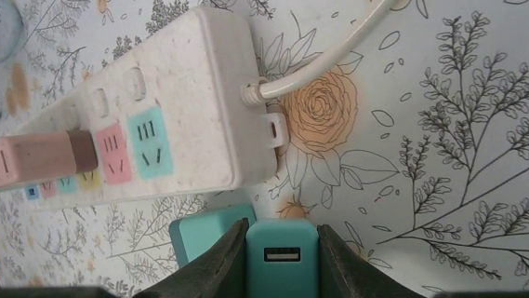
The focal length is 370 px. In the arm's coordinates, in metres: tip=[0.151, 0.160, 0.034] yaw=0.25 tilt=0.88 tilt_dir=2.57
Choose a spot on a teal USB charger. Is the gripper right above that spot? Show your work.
Teal USB charger: pixel (282, 284)
Spot straight below the gripper: (320, 215)
Offset right in the image ~ 0.019 m, ignoring height (the point only appears left of the landing spot because of the viewpoint)
Offset up in the image ~ -0.007 m
Image right, in the arm's axes = (cos(yaw), sin(yaw)) = (cos(0.25), sin(0.25)) = (0.969, 0.247)
Image up, in the arm's axes = (-sin(yaw), cos(yaw)) = (-0.247, 0.969)
Move = offset right * image right + offset up * image up = 0.019 * (0.969, 0.247) + (-0.007) * (-0.247, 0.969) = (0.020, -0.002) m
New position = tip + move = (0.151, 0.160) + (0.020, -0.002) = (0.171, 0.158) m
Length of the move = sqrt(0.020**2 + (-0.002)**2) = 0.02010 m
Lined up (within 0.02 m)? 0.02010 >= 0.02, so no
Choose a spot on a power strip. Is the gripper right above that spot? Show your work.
Power strip: pixel (147, 102)
Spot straight below the gripper: (320, 215)
Offset right in the image ~ -0.085 m
Offset up in the image ~ 0.048 m
Image right, in the arm's axes = (cos(yaw), sin(yaw)) = (cos(0.25), sin(0.25)) = (0.969, 0.247)
Image up, in the arm's axes = (-sin(yaw), cos(yaw)) = (-0.247, 0.969)
Move = offset right * image right + offset up * image up = -0.085 * (0.969, 0.247) + 0.048 * (-0.247, 0.969) = (-0.094, 0.026) m
New position = tip + move = (0.151, 0.160) + (-0.094, 0.026) = (0.057, 0.186) m
Length of the move = sqrt((-0.094)**2 + 0.026**2) = 0.098 m
Lined up (within 0.02 m)? 0.098 >= 0.02, so no
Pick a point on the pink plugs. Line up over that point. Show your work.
Pink plugs: pixel (35, 158)
Spot straight below the gripper: (320, 215)
Offset right in the image ~ -0.148 m
Offset up in the image ~ 0.017 m
Image right, in the arm's axes = (cos(yaw), sin(yaw)) = (cos(0.25), sin(0.25)) = (0.969, 0.247)
Image up, in the arm's axes = (-sin(yaw), cos(yaw)) = (-0.247, 0.969)
Move = offset right * image right + offset up * image up = -0.148 * (0.969, 0.247) + 0.017 * (-0.247, 0.969) = (-0.148, -0.020) m
New position = tip + move = (0.151, 0.160) + (-0.148, -0.020) = (0.003, 0.140) m
Length of the move = sqrt((-0.148)**2 + (-0.020)**2) = 0.149 m
Lined up already (within 0.02 m)? 0.149 >= 0.02, so no
